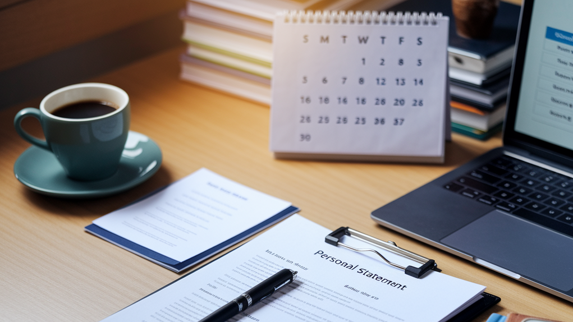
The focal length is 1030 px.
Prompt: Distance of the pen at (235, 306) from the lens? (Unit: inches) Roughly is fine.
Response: 32 inches

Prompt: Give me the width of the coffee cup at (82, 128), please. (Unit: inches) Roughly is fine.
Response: 4 inches

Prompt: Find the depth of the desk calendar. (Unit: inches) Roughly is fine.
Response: 40 inches

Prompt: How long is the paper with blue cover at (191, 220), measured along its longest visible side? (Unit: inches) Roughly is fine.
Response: 7 inches

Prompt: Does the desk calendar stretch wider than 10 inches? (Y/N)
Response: N

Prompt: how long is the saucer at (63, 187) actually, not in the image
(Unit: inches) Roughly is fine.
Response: 5 inches

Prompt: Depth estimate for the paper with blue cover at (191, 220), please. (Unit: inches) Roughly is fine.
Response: 37 inches

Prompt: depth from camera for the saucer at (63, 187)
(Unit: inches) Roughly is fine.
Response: 38 inches

